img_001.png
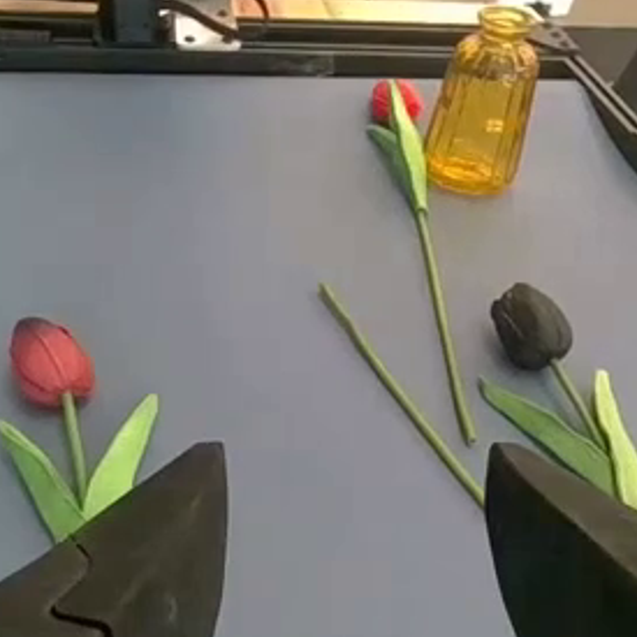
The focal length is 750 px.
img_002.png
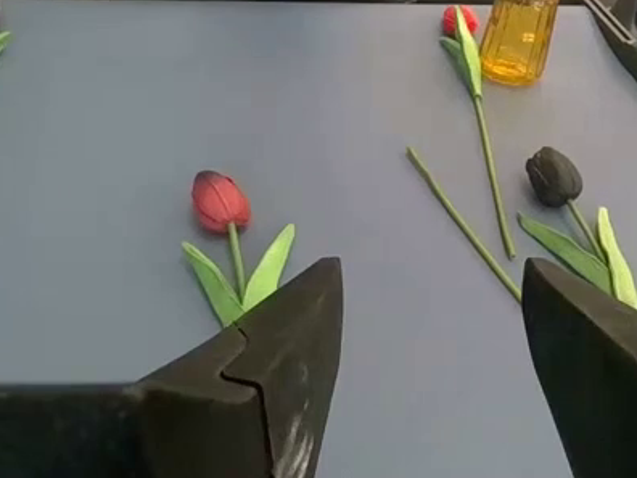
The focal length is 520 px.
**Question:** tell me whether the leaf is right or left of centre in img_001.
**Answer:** Right.

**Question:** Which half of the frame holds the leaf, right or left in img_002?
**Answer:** Right.

